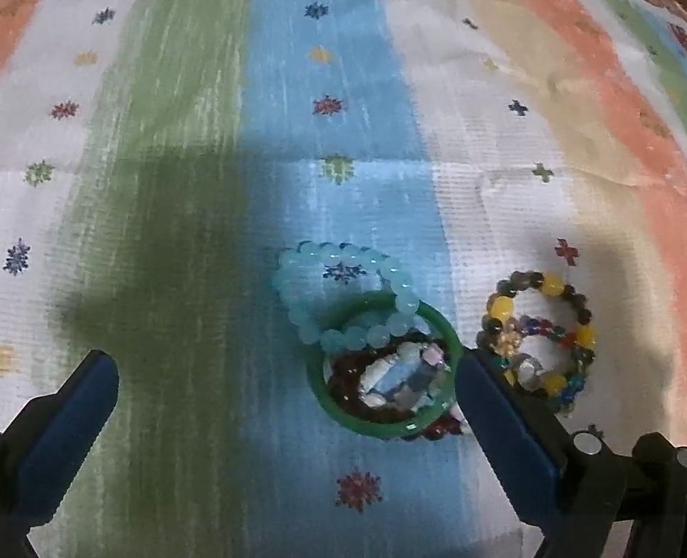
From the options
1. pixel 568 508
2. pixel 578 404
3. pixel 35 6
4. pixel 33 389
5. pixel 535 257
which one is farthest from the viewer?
pixel 35 6

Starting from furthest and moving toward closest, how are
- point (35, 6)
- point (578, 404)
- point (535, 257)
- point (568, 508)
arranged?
point (35, 6) > point (535, 257) > point (578, 404) > point (568, 508)

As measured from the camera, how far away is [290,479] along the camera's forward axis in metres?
0.17

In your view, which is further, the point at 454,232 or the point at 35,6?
the point at 35,6

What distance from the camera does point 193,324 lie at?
0.19 metres

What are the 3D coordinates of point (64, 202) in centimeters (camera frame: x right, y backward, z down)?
(-16.1, -20.2, -4.2)

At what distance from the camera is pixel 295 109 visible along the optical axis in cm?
25.3

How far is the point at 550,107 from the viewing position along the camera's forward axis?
0.29m

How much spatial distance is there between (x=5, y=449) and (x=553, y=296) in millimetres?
258

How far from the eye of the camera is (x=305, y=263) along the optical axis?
0.22 meters

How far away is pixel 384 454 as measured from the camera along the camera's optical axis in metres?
0.19

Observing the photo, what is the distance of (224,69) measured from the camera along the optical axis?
25.9 centimetres

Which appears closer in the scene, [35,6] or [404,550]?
[404,550]

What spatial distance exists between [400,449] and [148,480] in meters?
0.12

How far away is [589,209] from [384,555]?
9.79 inches

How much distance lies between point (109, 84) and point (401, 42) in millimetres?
227

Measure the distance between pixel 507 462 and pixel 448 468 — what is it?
0.384ft

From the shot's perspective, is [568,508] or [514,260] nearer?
[568,508]

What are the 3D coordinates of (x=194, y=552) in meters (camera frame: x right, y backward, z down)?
(-0.062, -0.151, 0.126)

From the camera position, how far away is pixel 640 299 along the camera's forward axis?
0.24 meters

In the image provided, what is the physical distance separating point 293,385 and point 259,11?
0.950ft

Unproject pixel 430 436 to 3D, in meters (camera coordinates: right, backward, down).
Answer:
(0.044, -0.194, 0.077)

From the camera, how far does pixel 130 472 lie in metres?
0.16
